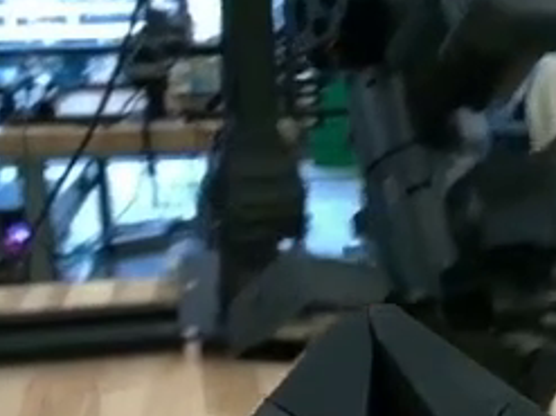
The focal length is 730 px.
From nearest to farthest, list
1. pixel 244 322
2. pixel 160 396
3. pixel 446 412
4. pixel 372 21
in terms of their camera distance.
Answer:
pixel 446 412 < pixel 244 322 < pixel 372 21 < pixel 160 396

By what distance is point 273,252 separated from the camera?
24.13 inches

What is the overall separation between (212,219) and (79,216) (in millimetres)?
2388

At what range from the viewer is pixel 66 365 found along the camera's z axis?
591 mm

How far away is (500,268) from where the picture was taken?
25.4 cm

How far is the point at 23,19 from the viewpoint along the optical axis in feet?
12.330

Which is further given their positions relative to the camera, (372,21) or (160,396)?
(160,396)

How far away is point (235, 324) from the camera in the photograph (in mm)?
266

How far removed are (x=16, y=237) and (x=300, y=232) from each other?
1.898m

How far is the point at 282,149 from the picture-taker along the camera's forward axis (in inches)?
22.82

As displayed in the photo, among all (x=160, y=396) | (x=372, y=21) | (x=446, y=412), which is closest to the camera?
(x=446, y=412)

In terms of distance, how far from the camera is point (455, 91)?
10.97 inches

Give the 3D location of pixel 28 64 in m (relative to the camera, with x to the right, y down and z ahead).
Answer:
(-1.247, -0.719, 3.668)

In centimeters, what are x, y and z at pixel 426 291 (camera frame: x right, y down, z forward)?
(5.2, 2.9, 25.4)

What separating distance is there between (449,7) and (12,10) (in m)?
3.881

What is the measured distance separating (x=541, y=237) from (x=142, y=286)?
55.0cm

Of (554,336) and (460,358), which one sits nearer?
(460,358)

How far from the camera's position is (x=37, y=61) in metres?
3.676

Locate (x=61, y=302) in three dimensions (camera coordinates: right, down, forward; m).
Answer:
(-0.207, 0.091, 0.704)

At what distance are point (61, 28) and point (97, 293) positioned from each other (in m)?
3.354

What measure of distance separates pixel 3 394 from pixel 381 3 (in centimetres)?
41.3

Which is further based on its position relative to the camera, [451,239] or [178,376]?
[178,376]

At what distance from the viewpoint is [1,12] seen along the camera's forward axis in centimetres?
374.4
